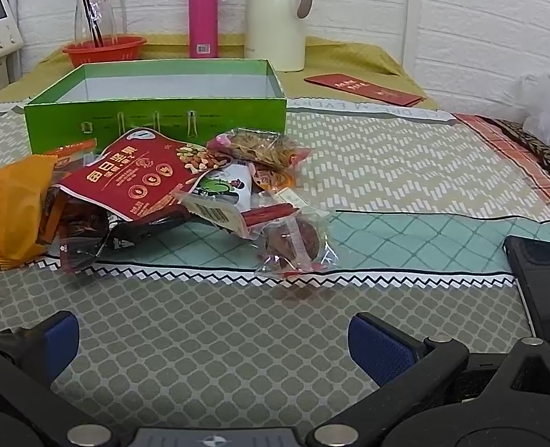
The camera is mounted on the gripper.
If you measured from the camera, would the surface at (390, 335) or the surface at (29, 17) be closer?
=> The surface at (390, 335).
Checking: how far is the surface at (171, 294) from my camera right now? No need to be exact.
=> About 0.26 m.
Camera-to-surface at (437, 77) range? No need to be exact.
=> About 0.95 m.
